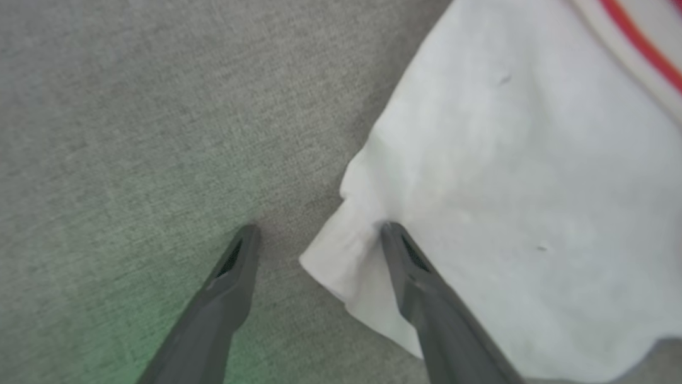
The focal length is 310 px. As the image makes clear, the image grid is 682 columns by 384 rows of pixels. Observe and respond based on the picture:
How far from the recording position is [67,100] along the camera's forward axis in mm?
88

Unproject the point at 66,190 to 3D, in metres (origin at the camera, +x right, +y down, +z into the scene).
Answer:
(-0.081, 0.000, 0.085)

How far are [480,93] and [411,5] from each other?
0.125 ft

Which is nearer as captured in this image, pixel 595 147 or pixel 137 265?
pixel 137 265

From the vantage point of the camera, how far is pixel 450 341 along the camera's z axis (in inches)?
2.57

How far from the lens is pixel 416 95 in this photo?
0.318ft

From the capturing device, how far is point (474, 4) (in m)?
0.098

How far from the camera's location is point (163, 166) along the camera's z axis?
89mm

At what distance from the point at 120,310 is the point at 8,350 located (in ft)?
0.111

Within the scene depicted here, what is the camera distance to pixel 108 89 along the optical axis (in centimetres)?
9.0

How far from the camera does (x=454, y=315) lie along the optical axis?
0.068 meters

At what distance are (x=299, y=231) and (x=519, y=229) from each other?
71 mm

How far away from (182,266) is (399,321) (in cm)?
6.6

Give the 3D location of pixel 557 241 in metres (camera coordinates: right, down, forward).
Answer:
(0.071, 0.016, 0.105)

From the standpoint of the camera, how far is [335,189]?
9.5 cm

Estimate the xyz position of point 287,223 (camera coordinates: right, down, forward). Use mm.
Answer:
(-16, 10, 93)

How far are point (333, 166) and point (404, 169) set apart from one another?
0.071ft

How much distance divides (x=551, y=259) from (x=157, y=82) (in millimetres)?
139

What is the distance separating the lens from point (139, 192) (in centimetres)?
8.8
